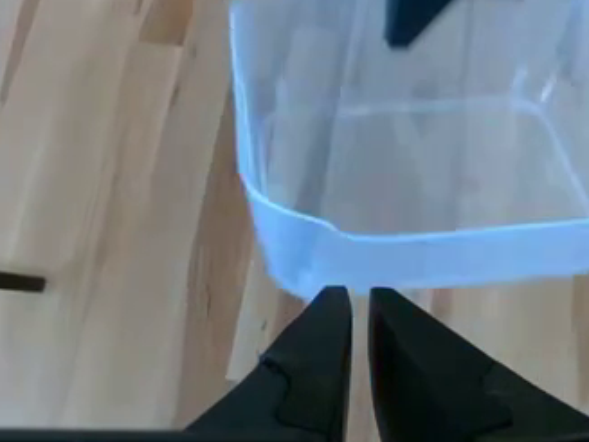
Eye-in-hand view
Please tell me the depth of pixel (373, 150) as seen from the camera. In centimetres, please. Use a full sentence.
Seen from the camera, pixel (373, 150) lies at a depth of 44.2 cm.
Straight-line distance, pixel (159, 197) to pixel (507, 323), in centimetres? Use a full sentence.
A string stretched from pixel (159, 197) to pixel (507, 323) would measure 27.2 cm.
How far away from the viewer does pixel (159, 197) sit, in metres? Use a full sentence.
From the lens, pixel (159, 197) is about 0.451 m away.
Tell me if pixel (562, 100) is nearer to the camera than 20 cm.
nope
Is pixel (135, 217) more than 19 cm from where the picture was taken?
yep
